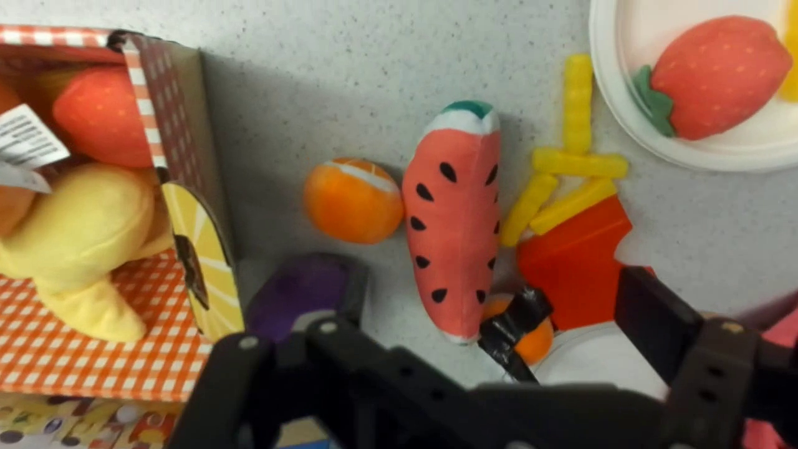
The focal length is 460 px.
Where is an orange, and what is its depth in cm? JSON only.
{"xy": [355, 201], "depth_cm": 23.8}
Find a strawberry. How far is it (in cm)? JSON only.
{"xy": [723, 75], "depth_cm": 18.7}
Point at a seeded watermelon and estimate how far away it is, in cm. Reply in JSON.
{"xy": [454, 219], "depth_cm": 23.5}
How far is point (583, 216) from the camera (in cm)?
26.6
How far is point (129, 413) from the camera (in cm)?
26.7
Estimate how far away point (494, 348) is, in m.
0.28
